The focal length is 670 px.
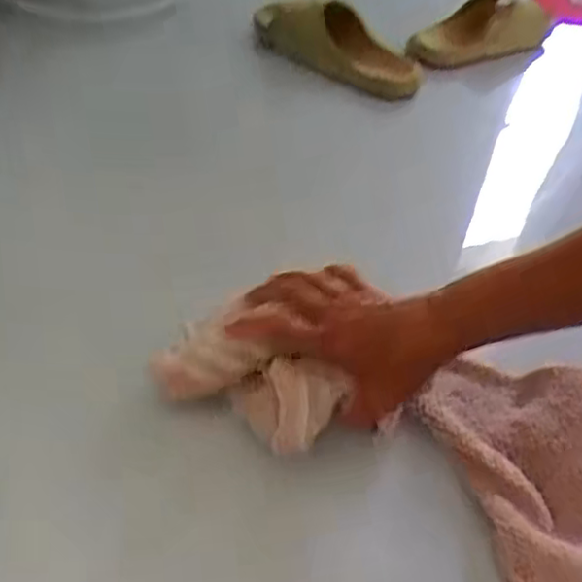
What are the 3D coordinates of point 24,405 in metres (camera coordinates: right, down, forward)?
(-0.220, 0.095, 0.556)

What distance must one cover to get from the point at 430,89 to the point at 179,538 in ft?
2.392

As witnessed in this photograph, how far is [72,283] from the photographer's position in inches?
49.22

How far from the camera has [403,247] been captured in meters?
1.266

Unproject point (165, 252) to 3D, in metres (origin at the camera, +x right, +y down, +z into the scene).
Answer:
(-0.224, -0.069, 1.206)

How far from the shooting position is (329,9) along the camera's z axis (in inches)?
41.84

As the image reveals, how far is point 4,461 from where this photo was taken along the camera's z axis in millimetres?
567

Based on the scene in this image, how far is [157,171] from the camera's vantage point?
1.004m

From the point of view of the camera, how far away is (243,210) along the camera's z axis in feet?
3.265

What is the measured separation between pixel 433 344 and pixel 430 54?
0.672 metres

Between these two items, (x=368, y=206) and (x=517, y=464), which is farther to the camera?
(x=368, y=206)

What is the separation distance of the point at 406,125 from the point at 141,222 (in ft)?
1.504

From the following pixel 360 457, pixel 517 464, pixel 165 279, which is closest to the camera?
pixel 517 464

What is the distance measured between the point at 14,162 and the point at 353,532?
66.8 centimetres

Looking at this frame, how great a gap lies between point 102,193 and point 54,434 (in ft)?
1.919

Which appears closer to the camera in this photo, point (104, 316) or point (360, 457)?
point (360, 457)

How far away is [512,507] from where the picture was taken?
49.9cm

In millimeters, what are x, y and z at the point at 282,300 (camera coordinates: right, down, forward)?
(-7, 8, 535)

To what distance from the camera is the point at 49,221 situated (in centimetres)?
106.6

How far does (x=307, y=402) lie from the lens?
49.6cm

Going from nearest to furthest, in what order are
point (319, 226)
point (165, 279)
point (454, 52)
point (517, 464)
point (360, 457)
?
point (517, 464), point (360, 457), point (454, 52), point (319, 226), point (165, 279)

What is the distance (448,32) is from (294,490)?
0.735 metres

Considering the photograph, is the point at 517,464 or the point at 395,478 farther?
the point at 395,478
